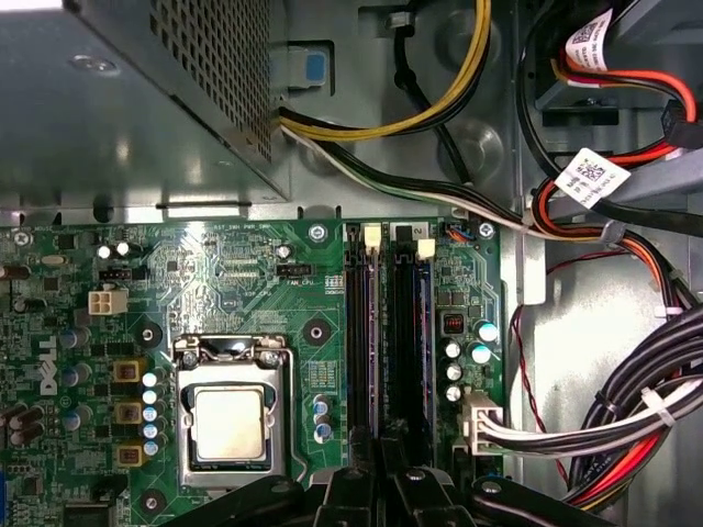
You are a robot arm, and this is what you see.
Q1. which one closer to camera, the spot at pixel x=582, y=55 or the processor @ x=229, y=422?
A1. The spot at pixel x=582, y=55

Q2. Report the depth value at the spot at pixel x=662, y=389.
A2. Around 13.5 cm

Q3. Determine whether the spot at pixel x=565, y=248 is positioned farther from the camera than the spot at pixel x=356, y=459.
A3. Yes

